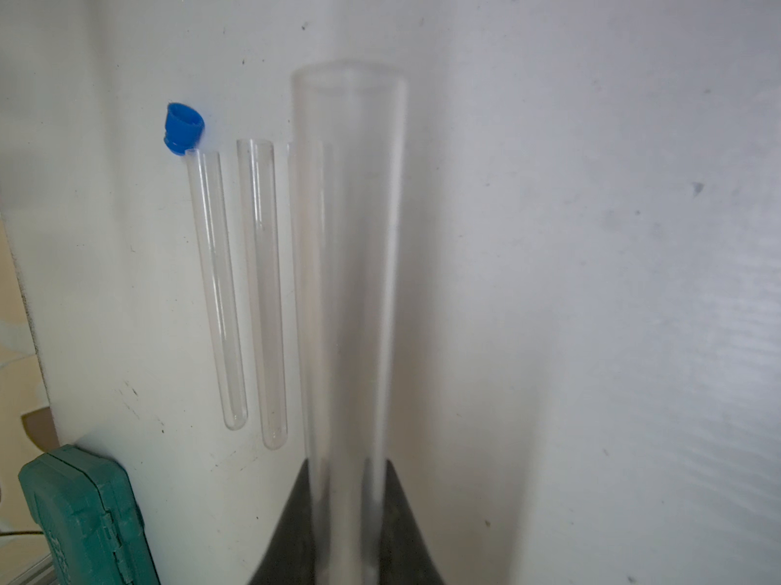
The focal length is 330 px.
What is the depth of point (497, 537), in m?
0.128
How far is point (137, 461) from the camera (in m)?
0.317
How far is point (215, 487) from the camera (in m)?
0.243
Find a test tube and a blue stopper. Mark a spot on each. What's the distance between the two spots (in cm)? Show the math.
Test tube: pixel (204, 167), depth ≈ 17.4 cm
Blue stopper: pixel (184, 125), depth ≈ 16.1 cm
Offset in the image plane ≈ 1.6 cm
Depth offset = 17.4 - 16.1 = 1.3 cm
Distance = √(offset in the image plane² + depth offset²) = √(1.6² + 1.3²) = 2.1 cm
